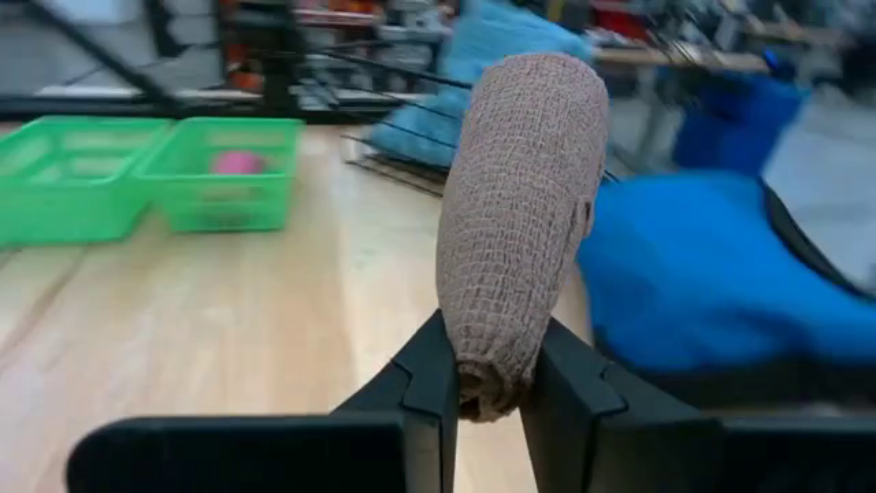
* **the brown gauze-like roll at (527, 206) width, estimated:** 3.1 centimetres.
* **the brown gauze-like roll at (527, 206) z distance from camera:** 9.4 centimetres.
